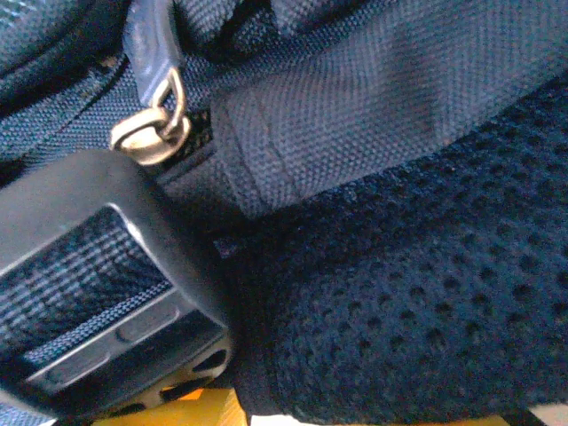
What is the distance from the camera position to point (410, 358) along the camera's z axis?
6.0cm

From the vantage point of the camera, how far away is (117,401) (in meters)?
0.058

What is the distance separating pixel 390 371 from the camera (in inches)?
2.37

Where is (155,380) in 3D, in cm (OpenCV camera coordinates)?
(-2.3, 2.9, 5.9)

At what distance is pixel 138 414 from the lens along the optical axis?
0.057 m

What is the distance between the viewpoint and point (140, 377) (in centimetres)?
6.0

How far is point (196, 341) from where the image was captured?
0.203 ft

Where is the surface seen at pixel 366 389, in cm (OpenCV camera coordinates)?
(1.4, 3.1, 6.0)

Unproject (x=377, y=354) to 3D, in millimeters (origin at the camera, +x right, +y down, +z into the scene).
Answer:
(16, 26, 62)

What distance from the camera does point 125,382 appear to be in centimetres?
6.1

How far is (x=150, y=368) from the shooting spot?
2.41 inches

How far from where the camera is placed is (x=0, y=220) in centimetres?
4.8
